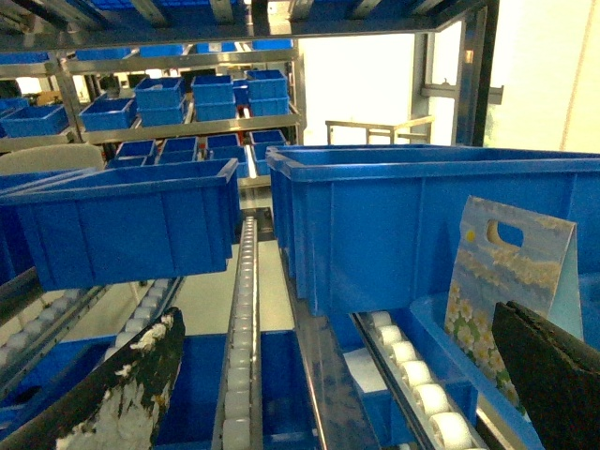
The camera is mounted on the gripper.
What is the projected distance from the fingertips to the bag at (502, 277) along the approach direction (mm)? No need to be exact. Still 172 mm.
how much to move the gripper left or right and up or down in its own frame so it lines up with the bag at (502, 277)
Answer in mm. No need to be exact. The gripper should go 148 mm right and 118 mm down.
